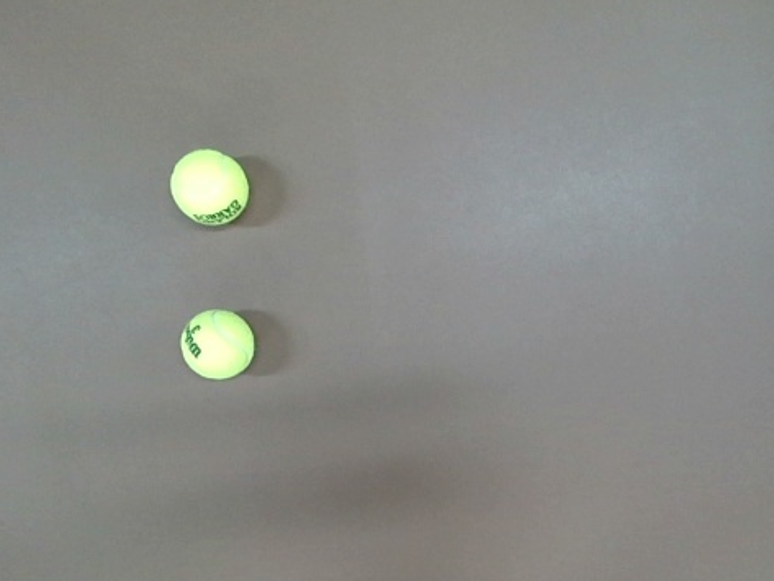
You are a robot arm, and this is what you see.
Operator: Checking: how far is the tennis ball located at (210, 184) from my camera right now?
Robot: Around 56.6cm
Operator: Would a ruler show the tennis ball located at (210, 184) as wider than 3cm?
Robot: Yes
